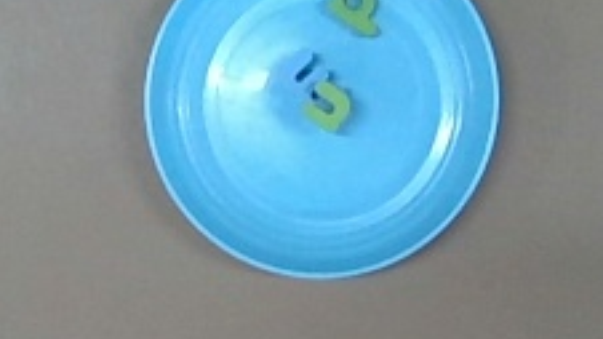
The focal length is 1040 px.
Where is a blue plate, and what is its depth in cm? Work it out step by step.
Location: (324, 78)
Edge pixels: (145, 100), (497, 100)
Span in pixels = 497 - 145 = 352 px
True span ≈ 20.0 cm
Depth = focal length × true span / span in pixels = 1040 × 20.0 / 352 = 59.1 cm
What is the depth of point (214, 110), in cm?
60.7
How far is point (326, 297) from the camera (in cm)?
62.7
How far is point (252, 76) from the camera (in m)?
0.60
